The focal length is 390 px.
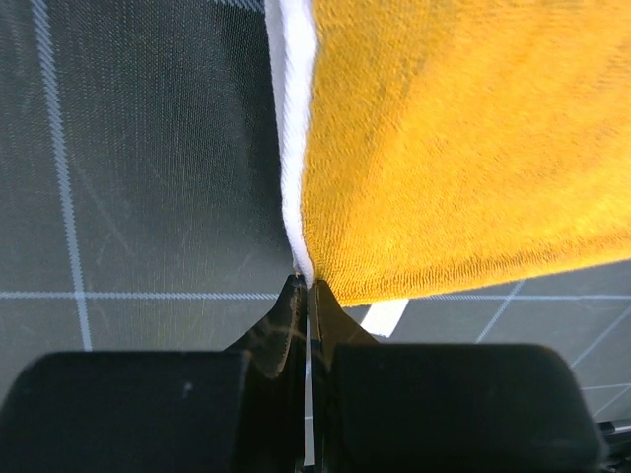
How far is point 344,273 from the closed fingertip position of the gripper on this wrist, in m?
0.016

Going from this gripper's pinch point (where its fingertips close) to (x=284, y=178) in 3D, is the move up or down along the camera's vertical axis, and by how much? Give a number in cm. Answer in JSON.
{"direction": "up", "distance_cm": 3.8}

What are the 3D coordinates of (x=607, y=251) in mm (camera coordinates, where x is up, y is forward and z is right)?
(-6, 177, 135)

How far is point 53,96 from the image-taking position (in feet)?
0.340

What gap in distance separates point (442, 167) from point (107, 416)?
0.129 meters

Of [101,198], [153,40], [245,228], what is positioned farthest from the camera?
[245,228]

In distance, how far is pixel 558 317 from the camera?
0.240 meters

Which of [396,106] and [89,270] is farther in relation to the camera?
[89,270]

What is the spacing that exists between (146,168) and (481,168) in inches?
4.53

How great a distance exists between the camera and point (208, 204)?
0.443 feet

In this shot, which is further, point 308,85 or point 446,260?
point 446,260

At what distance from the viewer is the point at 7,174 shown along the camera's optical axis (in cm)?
11.3

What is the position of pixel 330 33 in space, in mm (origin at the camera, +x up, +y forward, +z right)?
(57, 106, 4)

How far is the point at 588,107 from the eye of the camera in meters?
0.131

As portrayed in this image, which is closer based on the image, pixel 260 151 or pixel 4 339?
pixel 260 151

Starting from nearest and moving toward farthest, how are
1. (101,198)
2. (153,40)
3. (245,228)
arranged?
(153,40), (101,198), (245,228)

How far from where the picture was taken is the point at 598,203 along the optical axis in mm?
159

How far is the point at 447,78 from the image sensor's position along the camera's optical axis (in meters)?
0.116

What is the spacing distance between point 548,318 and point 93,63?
0.262 meters

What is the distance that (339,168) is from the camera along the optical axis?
13.0 centimetres

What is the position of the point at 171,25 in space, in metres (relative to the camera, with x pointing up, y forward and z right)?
(0.056, 0.100, -0.038)

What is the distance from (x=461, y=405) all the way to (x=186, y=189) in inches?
4.59

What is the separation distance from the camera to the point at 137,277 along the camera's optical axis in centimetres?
14.7

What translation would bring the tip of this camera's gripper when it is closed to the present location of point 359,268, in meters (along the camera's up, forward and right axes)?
(0.006, 0.007, 0.021)

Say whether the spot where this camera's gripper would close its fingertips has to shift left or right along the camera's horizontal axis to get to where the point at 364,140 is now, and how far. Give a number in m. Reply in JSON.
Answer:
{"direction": "right", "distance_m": 0.019}

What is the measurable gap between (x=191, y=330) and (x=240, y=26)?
0.124 meters
